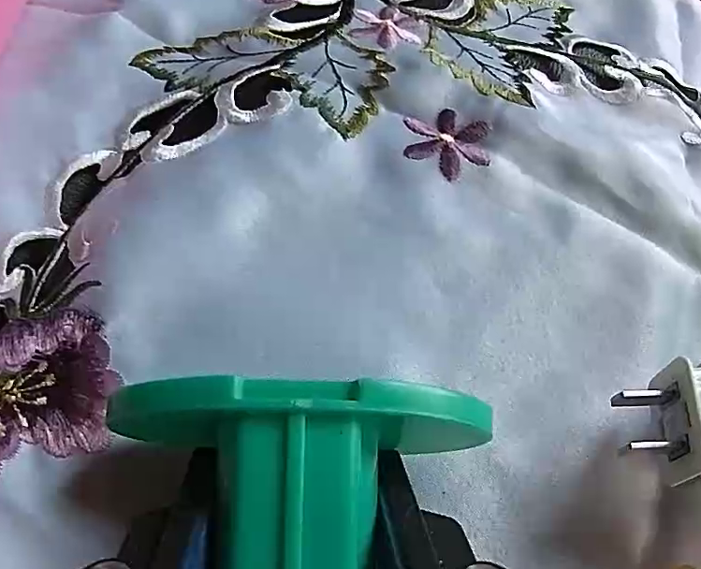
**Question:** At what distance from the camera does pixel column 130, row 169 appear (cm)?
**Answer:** 16.3 cm

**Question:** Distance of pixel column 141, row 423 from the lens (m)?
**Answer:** 0.098 m

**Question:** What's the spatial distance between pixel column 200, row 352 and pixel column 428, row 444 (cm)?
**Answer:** 5.8 cm

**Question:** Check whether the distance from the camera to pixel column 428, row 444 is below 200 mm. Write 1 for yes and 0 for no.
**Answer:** 1

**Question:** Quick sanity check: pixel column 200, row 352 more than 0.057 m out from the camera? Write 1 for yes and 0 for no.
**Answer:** 1

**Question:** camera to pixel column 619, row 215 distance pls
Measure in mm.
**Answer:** 168 mm

